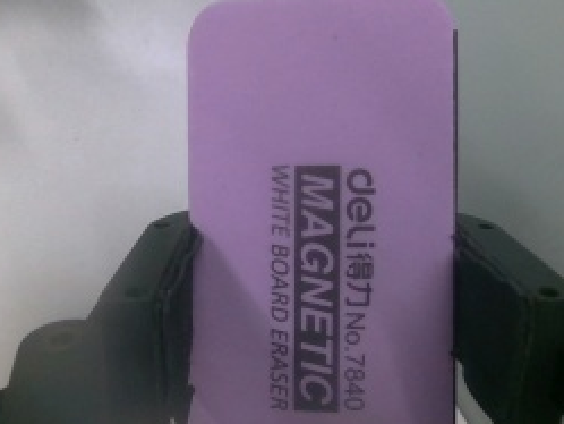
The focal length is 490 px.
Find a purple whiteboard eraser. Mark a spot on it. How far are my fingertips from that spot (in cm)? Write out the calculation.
Where the fingertips would meet: pixel (312, 246), depth ≈ 11.2 cm
Purple whiteboard eraser: pixel (322, 69), depth ≈ 8.8 cm
Ahead = object depth - fingertip depth = 8.8 - 11.2 = -2.4 cm
Right of the fingertips ≈ 0.0 cm
Down from the fingertips ≈ -3.3 cm
Distance = sqrt(ahead^2 + right^2 + down^2) = sqrt((-2.4)^2 + 0.0^2 + (-3.3)^2) = 4.1 cm
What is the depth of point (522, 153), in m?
0.14
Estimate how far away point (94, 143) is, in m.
0.23
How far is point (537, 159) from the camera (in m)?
0.14
